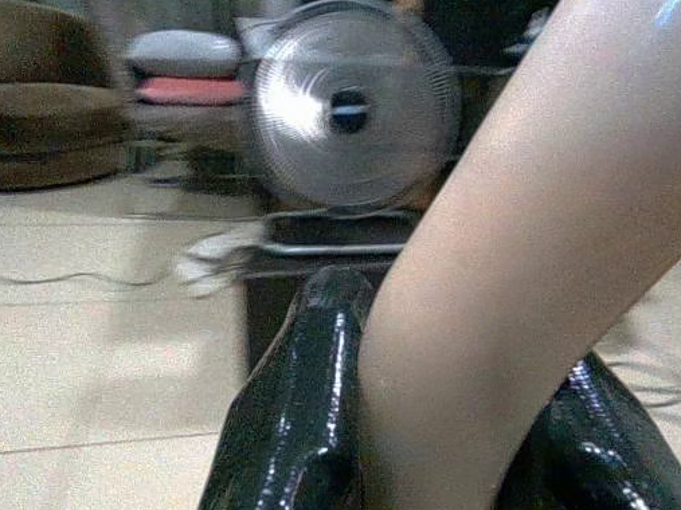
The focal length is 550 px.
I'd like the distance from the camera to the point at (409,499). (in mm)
66 millimetres
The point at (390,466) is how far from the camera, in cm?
6.5 centimetres
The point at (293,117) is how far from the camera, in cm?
108.2 centimetres
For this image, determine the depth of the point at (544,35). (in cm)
6.2 centimetres
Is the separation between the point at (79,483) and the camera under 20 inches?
No
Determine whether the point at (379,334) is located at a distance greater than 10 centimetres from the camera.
No
